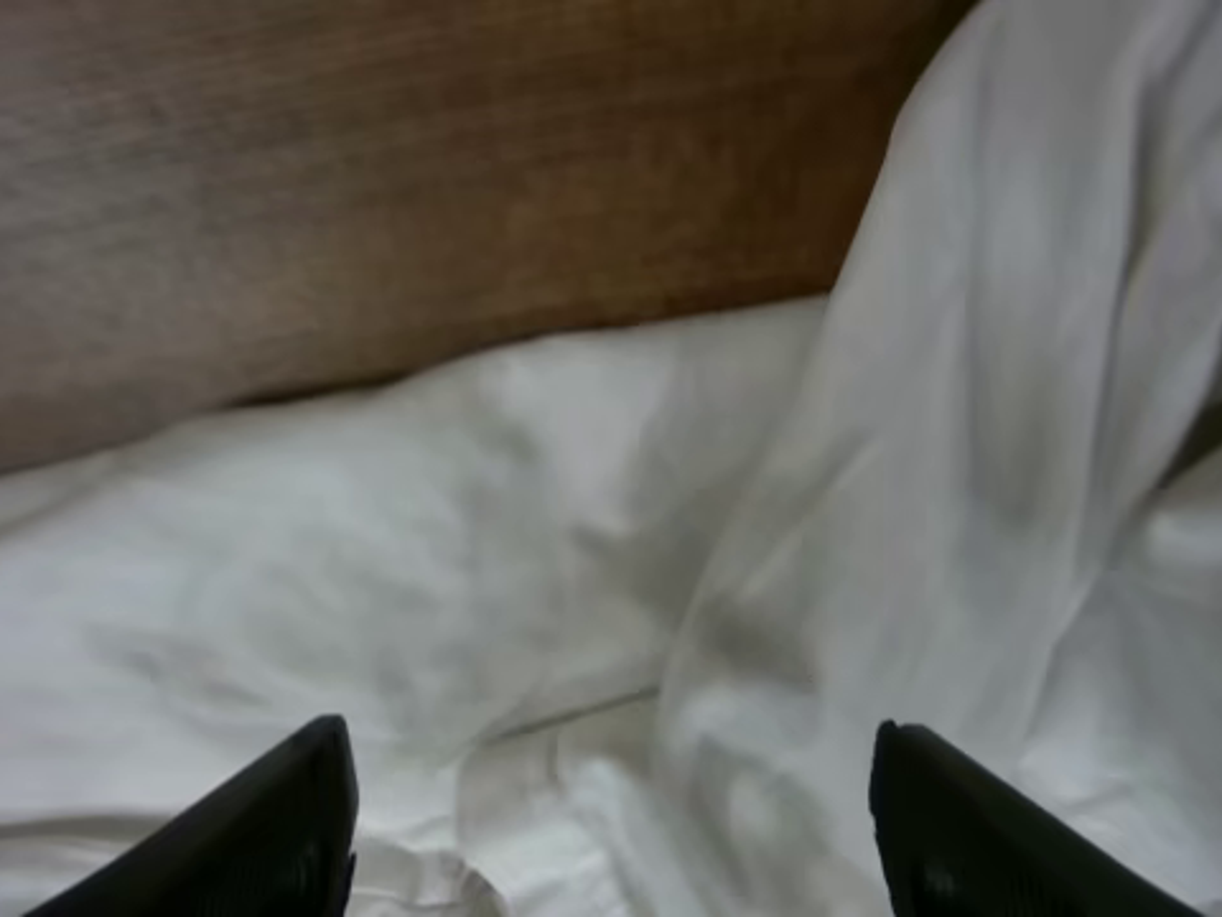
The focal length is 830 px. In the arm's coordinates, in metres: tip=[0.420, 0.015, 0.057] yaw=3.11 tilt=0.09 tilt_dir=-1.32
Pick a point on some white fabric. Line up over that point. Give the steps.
White fabric: pixel (647, 551)
Going straight down, the gripper lands at: (641, 526)
Error right in the picture ≈ 0.001 m
Error up in the picture ≈ -0.006 m
Picture right, in the arm's axes = (cos(yaw), sin(yaw)) = (cos(3.11), sin(3.11)) = (-1.000, 0.032)
Picture up, in the arm's axes = (-sin(yaw), cos(yaw)) = (-0.032, -1.000)
Move = error right * picture right + error up * picture up = 0.001 * (-1.000, 0.032) + (-0.006) * (-0.032, -1.000) = (-0.001, 0.006) m
Goal = tip + move = (0.420, 0.015) + (-0.001, 0.006) = (0.419, 0.021) m
Distance to move = sqrt((-0.001)^2 + 0.006^2) = 0.006 m
Already lined up (within 0.02 m)? 0.006 < 0.02, so yes
